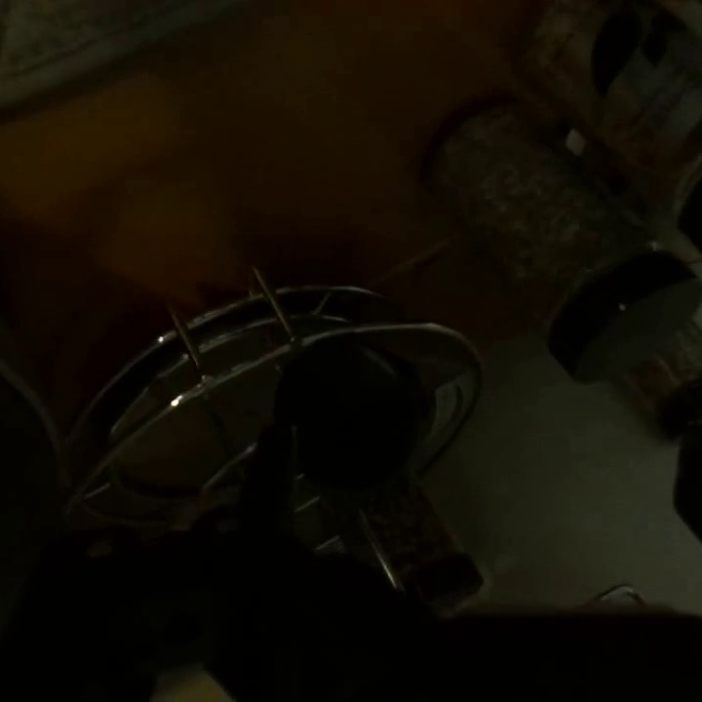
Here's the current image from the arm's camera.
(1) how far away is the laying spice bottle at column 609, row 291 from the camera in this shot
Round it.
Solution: Approx. 19 centimetres
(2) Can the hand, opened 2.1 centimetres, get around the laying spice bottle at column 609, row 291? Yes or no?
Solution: No
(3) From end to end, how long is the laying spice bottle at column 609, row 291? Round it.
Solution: Approx. 10 centimetres
